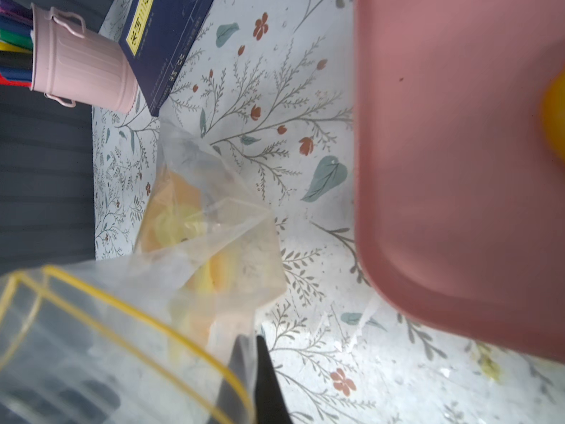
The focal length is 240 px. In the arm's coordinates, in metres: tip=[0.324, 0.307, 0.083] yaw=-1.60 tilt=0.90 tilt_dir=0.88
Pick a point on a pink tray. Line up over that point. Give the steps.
Pink tray: at (483, 232)
Going straight down, the gripper lands at: (335, 308)
Offset right in the picture ≈ 0.065 m
Offset up in the picture ≈ 0.044 m
Picture right, in the arm's axes = (cos(yaw), sin(yaw)) = (cos(-1.60), sin(-1.60)) = (-0.029, -1.000)
Picture up, in the arm's axes = (-sin(yaw), cos(yaw)) = (1.000, -0.029)
Move = offset right · picture right + offset up · picture up = 0.065 · (-0.029, -1.000) + 0.044 · (1.000, -0.029) = (0.042, -0.066) m
Goal = tip + move = (0.324, 0.307) + (0.042, -0.066) = (0.366, 0.241) m
Length of the move = √(0.042² + (-0.066)²) = 0.078 m
Lined up to begin with (within 0.02 m)? 0.078 ≥ 0.02, so no
